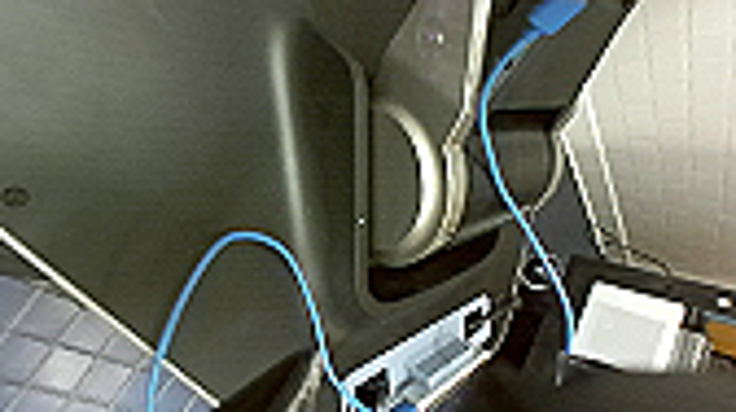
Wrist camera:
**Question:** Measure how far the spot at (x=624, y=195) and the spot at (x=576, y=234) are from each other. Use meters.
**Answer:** approx. 0.245 metres

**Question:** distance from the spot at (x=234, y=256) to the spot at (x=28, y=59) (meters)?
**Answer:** approx. 0.138 metres

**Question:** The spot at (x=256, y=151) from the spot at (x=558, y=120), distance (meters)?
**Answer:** approx. 0.237 metres

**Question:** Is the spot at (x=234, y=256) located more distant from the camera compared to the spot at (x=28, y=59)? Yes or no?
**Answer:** yes

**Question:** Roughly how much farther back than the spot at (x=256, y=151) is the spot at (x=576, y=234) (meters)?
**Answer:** approx. 1.404 metres

